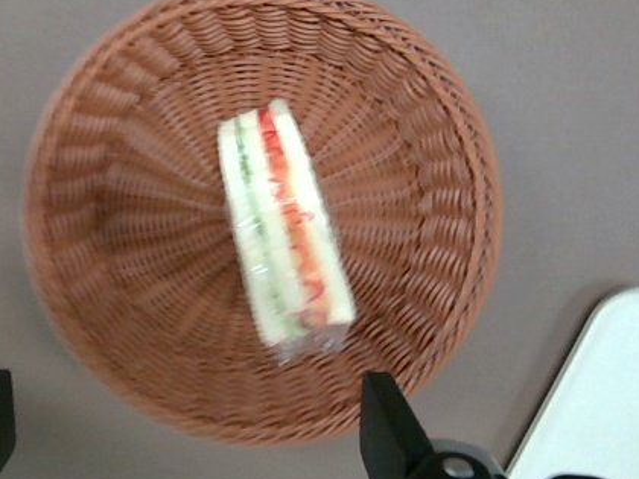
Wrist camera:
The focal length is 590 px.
remaining gripper advance to the basket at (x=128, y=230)	24.8 centimetres
side offset from the fingertips to the basket	6.1 centimetres left
